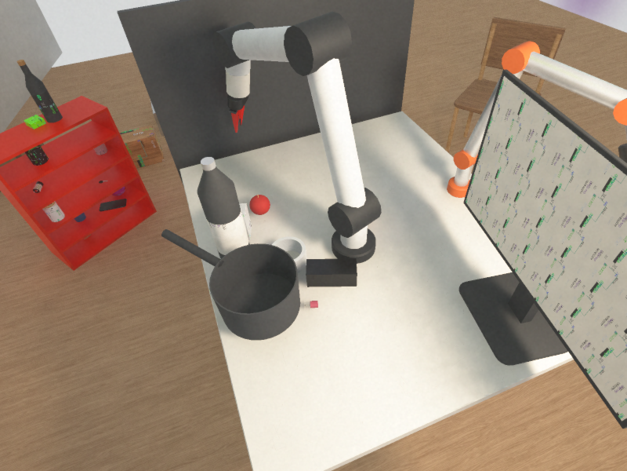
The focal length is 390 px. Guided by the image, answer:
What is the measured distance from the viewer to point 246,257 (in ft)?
3.201

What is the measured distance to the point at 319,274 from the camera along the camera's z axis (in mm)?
958

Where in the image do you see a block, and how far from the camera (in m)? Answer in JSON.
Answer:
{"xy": [331, 272], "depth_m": 0.959}

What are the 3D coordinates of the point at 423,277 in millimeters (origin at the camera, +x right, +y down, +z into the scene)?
(281, 107, 997)

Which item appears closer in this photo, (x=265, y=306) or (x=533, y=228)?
(x=533, y=228)

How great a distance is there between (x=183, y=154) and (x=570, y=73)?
1136 mm

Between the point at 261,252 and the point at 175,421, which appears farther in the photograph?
the point at 175,421

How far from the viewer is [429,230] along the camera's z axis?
1.107 m

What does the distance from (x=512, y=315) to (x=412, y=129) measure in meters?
0.812

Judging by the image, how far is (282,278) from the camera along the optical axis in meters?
1.015

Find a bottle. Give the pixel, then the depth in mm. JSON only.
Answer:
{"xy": [221, 208], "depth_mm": 910}

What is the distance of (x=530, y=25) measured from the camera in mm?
2354

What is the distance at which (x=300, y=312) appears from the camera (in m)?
0.945

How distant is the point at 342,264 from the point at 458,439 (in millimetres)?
1108

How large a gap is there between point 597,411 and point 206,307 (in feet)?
6.098

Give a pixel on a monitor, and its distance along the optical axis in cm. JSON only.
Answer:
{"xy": [552, 242], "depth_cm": 72.0}

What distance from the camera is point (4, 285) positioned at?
7.491 feet

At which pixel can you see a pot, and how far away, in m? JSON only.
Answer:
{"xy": [251, 287], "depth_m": 0.999}

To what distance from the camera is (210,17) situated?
3.653ft

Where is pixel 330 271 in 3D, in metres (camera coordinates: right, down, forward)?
(0.042, 0.088, 0.963)

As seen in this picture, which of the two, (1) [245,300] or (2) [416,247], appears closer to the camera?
(1) [245,300]
